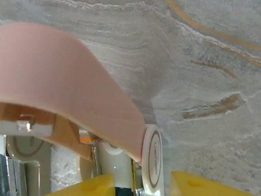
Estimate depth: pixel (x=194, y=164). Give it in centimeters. 10cm
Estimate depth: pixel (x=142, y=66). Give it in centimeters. 10cm
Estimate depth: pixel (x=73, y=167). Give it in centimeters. 12cm
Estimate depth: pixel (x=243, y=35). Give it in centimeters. 9cm
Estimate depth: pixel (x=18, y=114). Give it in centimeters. 5cm
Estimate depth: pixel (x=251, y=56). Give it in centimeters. 9cm
